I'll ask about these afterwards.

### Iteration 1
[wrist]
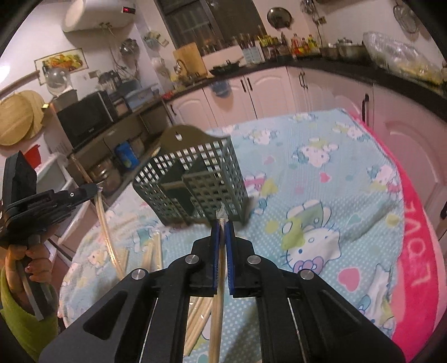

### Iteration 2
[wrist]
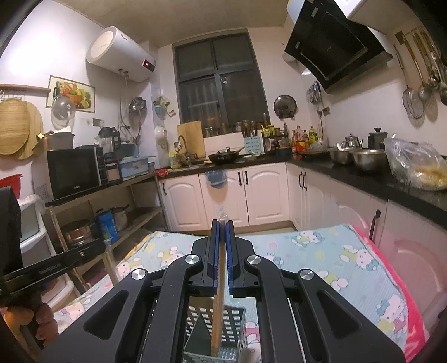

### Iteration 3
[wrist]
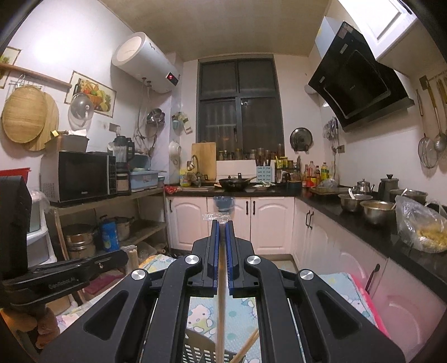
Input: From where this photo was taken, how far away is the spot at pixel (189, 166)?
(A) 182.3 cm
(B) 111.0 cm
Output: (A)
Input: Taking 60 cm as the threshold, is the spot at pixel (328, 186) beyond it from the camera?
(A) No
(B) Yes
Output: (B)
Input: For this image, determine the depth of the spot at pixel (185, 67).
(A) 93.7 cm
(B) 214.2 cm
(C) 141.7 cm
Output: (B)
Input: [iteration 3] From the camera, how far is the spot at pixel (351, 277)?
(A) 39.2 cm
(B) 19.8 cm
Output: (A)
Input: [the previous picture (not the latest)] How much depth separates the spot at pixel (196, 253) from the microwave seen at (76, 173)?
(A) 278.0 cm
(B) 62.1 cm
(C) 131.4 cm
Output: (B)
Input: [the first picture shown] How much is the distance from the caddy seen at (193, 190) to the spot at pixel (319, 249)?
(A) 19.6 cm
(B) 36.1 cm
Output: (A)
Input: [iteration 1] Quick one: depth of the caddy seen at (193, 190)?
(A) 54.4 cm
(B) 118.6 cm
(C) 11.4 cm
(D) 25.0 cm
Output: (D)
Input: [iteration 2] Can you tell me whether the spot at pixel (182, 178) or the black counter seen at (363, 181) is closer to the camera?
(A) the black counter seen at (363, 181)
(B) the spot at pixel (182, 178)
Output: (A)
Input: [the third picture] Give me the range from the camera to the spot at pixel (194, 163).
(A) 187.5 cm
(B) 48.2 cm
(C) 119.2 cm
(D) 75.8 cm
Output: (A)
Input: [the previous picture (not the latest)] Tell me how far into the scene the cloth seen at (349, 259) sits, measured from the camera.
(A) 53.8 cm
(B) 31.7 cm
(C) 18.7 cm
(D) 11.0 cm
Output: (B)
